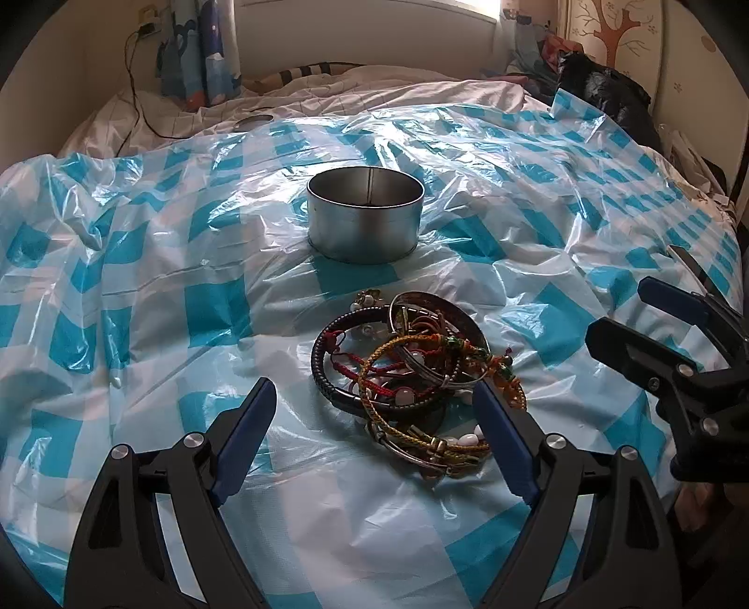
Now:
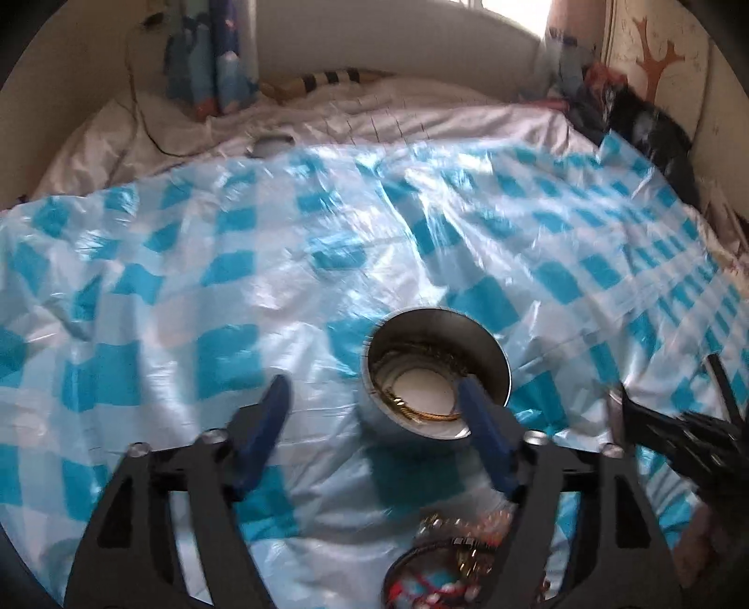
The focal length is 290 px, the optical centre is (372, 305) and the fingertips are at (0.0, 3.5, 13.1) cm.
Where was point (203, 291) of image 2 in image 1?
[199, 194]
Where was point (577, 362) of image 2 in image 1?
[503, 209]
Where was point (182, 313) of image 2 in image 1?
[183, 206]
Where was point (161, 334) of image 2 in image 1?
[164, 220]
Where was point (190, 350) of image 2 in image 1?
[187, 221]
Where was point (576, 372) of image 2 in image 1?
[502, 214]
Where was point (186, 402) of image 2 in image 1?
[180, 245]
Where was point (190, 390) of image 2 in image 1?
[184, 239]
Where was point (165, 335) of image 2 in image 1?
[168, 220]
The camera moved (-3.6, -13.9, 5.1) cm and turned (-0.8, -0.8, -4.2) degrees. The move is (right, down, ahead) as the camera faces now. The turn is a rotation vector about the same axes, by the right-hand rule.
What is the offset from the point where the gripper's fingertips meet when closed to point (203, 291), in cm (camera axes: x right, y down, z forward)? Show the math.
Match in image 1: (199, 194)
Lens distortion: too large to triangulate
Depth by eye: about 22.8 cm
Right of the camera: about -15.1 cm
Down from the camera: about -1.2 cm
From the fingertips = (right, down, depth) - fingertips = (-15.1, -1.2, 22.8) - (0.0, 3.5, 13.1) = (-15.1, -4.7, 9.7) cm
Is that point where the fingertips would close? no
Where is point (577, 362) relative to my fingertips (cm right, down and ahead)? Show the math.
Match in image 1: (503, 209)
Lens distortion: too large to triangulate
Depth by eye: about 20.3 cm
Right of the camera: about 18.1 cm
Down from the camera: about 5.0 cm
From the fingertips = (right, down, depth) - fingertips = (18.1, 5.0, 20.3) - (0.0, 3.5, 13.1) = (18.1, 1.5, 7.2) cm
Is that point where the fingertips would close? no
